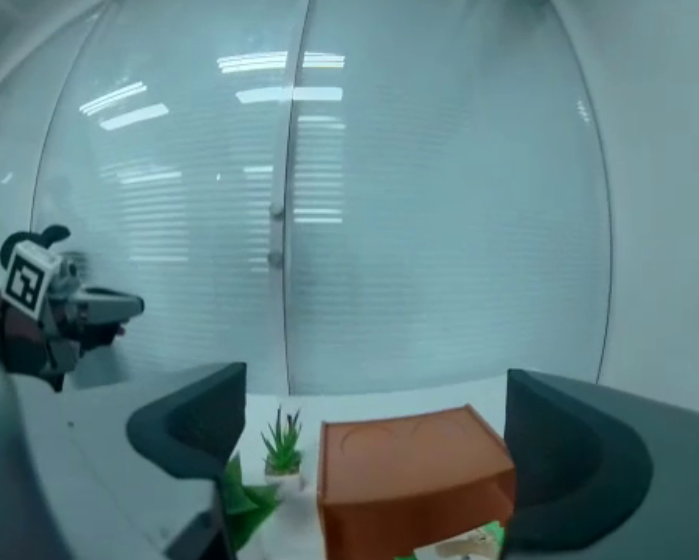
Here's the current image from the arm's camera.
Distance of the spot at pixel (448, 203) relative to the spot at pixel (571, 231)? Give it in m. 0.381 m
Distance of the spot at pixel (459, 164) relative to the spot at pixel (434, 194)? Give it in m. 0.102 m
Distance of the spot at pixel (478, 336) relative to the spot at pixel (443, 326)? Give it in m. 0.096 m
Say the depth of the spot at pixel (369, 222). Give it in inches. 20.1 in
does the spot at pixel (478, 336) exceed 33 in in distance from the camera no
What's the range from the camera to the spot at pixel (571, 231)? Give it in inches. 18.8 in
